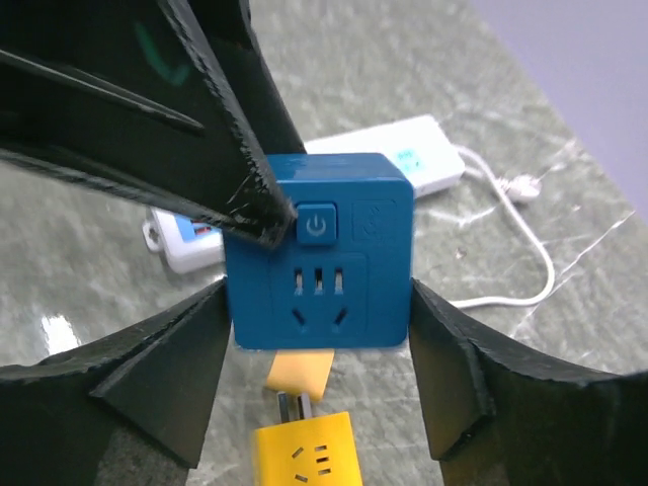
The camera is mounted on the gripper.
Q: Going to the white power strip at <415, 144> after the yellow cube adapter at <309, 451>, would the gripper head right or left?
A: Right
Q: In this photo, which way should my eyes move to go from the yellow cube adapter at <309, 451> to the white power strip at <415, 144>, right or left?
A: Right
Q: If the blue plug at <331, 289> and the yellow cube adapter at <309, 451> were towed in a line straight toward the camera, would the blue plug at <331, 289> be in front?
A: Yes
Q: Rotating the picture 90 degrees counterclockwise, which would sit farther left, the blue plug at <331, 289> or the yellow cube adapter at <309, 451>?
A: The blue plug
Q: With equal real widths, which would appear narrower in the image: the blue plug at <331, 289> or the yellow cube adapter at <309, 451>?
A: The yellow cube adapter
